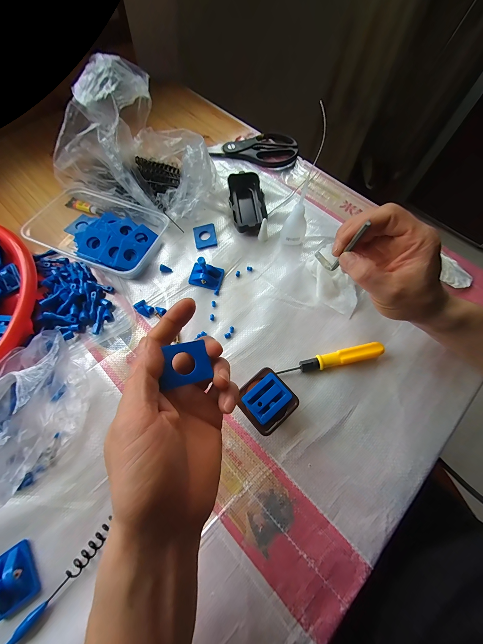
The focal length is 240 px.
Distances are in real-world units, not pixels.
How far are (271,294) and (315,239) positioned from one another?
0.120m

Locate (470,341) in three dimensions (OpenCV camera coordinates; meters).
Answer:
(0.243, 0.021, 0.259)

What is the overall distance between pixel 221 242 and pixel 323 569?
390 mm

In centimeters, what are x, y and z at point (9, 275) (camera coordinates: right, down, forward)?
(-31.2, -6.3, 32.8)

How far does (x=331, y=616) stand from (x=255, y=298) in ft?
1.040

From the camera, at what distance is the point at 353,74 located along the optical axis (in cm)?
107.9

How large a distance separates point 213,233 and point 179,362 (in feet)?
0.786

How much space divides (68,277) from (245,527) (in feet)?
1.202

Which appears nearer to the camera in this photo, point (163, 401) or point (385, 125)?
point (163, 401)

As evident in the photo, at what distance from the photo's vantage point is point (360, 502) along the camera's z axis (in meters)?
0.244

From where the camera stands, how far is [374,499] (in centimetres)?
24.4

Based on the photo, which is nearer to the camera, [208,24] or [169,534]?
[169,534]

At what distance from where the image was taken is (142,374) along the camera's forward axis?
0.498 ft

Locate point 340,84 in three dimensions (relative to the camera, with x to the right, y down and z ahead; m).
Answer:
(0.462, -1.102, 1.135)

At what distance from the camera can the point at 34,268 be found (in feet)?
1.058

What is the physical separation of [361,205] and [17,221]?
55.7 centimetres

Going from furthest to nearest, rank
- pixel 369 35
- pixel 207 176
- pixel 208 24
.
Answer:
pixel 208 24 → pixel 369 35 → pixel 207 176

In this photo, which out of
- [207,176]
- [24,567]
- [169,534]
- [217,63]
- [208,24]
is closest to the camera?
[169,534]

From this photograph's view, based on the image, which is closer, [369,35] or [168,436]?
[168,436]

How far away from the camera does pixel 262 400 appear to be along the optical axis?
0.260m

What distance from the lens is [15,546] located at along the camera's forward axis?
227 millimetres

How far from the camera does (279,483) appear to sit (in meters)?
0.249

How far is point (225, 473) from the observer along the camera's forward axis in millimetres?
250
